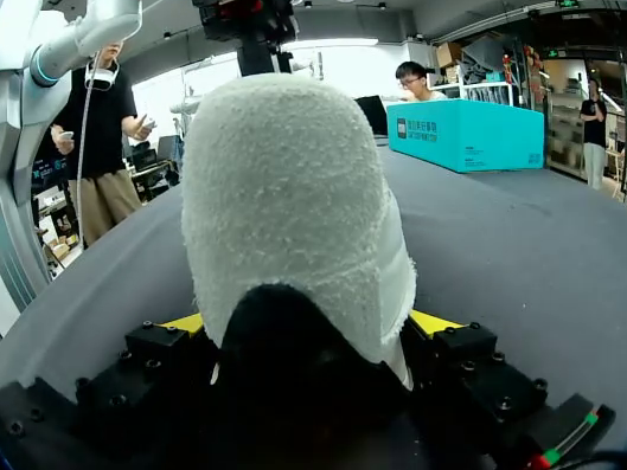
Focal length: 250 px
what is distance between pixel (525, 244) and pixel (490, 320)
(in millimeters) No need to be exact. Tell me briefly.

My estimate is 115 mm.

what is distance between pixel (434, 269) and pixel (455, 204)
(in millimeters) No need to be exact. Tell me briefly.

Estimated: 150 mm.

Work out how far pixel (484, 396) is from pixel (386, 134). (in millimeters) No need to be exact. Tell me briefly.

roughly 1521 mm

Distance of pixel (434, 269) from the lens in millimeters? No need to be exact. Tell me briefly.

Close to 166 mm.

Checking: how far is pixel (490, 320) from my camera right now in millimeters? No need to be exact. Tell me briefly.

112 mm.

